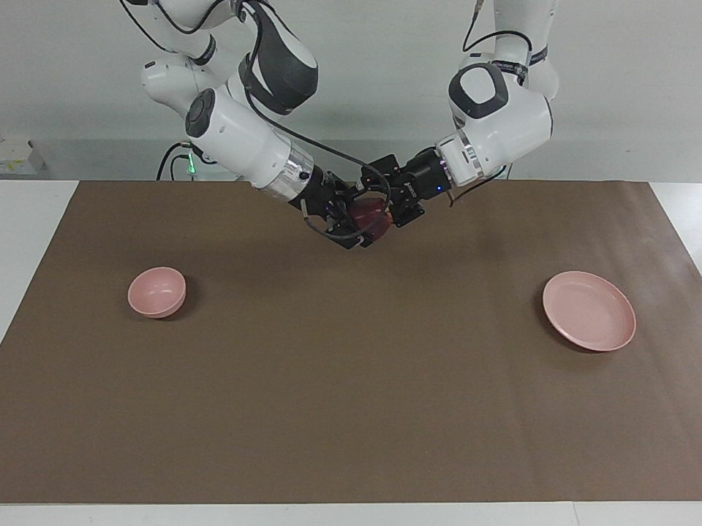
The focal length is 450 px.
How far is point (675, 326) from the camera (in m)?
0.992
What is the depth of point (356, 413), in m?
0.866
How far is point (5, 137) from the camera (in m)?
1.854
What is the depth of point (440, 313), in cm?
100.1
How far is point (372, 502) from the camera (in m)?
0.776
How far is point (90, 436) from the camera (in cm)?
83.7
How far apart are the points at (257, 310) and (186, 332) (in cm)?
15.5
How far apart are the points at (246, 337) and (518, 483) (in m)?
0.591
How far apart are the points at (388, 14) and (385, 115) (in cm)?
40.1
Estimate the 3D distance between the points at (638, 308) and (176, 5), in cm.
109.6
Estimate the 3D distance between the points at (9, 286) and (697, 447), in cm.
146.6
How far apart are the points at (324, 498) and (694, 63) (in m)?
1.982
